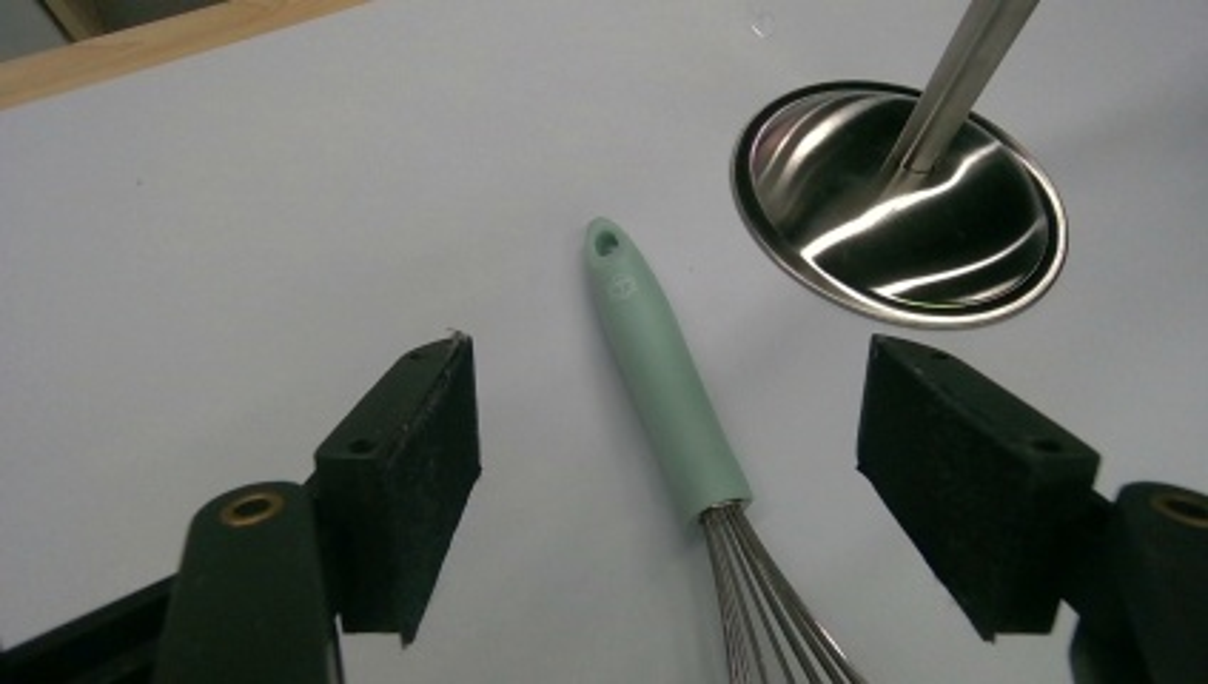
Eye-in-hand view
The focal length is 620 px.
Could you tell me the width of the teal handle? No need to be exact. 2 cm
how far is the whisk at pixel (782,648) from the teal handle at pixel (693,451) in real life
No need to be exact. 6 cm
What's the depth of the teal handle in this frame? No need to be exact. 18 cm
